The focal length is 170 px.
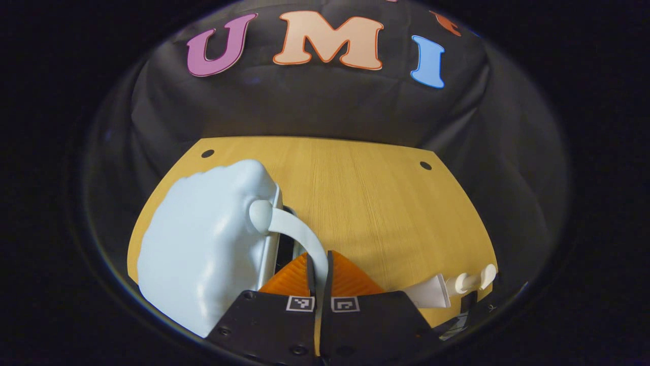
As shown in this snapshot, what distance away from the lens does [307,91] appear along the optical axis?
448mm

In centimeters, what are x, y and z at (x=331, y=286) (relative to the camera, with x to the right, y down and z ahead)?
(0.5, 7.0, 8.3)

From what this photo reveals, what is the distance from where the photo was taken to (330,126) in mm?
574

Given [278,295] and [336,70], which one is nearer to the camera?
[278,295]

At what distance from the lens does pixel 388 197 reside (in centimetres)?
41.9

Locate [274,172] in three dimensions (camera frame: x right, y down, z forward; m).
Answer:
(-0.142, -0.047, 0.454)

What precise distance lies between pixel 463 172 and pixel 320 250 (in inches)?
35.35

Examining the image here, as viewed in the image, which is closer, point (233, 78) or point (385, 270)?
point (385, 270)

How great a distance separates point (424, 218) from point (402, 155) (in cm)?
32.2

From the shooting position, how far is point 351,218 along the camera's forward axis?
1.195ft

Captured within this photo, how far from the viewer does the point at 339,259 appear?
0.395 feet

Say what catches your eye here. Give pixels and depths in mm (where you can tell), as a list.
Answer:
- light wood-grain worktop (370, 203): 402 mm
- white cap (457, 283)

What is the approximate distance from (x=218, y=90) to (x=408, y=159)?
77.4 cm

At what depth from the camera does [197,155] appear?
0.483 meters

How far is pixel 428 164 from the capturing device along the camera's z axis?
1.857 feet

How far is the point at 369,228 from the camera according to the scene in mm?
349

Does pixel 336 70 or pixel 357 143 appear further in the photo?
pixel 357 143

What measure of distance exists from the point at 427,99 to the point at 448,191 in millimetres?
405
